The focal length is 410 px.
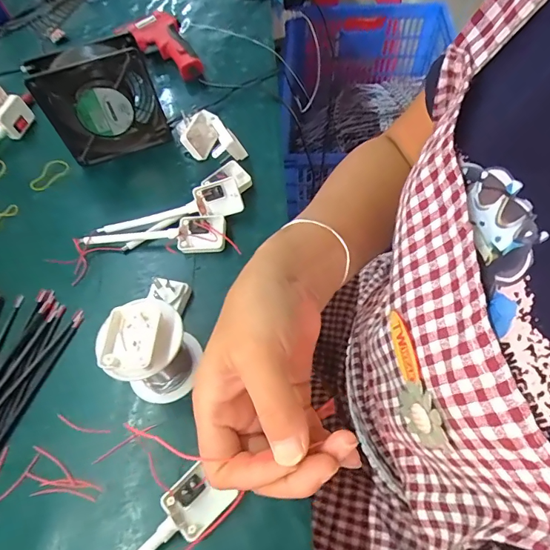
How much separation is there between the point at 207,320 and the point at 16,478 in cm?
19.5

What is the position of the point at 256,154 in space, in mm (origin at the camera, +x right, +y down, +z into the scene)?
(-23, -146, 498)

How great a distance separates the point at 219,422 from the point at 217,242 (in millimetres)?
240

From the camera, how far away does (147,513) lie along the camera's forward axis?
30.7 centimetres

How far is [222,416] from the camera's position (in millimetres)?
214

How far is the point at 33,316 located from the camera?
1.304 ft

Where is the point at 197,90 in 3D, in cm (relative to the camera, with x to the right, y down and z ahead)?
(-10.9, -25.8, 57.7)

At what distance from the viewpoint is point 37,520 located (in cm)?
30.8

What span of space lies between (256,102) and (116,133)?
0.188 metres

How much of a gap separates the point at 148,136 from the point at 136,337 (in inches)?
12.11

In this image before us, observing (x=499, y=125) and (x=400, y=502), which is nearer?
(x=499, y=125)

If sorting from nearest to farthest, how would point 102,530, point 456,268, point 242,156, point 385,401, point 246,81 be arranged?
point 456,268
point 385,401
point 102,530
point 242,156
point 246,81

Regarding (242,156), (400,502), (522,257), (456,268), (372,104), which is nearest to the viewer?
(522,257)

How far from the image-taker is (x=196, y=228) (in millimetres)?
428

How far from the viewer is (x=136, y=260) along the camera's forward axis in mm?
434

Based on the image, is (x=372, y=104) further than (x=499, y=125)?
Yes

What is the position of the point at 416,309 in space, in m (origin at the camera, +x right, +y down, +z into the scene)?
(0.074, 0.018, 0.215)

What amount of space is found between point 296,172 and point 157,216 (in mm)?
527

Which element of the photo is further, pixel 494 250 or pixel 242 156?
pixel 242 156

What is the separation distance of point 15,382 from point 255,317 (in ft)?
0.920

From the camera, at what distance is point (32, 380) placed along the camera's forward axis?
37.0cm

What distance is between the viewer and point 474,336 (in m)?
0.176

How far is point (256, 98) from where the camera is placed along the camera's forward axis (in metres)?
0.558
